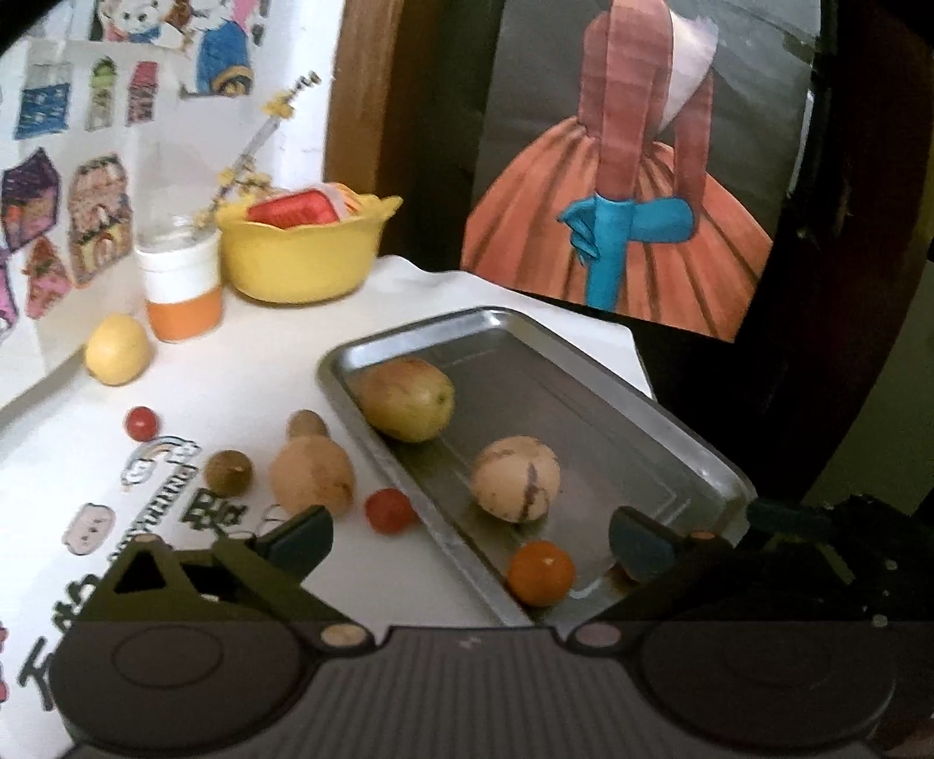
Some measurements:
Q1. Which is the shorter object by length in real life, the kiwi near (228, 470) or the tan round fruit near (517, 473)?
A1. The kiwi

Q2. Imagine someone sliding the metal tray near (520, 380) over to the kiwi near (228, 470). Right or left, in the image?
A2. Left

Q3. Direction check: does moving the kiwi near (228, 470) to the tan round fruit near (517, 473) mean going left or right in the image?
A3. Right

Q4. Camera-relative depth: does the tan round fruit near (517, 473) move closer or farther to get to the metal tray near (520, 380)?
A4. Farther

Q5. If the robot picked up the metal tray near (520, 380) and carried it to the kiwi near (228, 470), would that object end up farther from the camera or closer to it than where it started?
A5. Closer

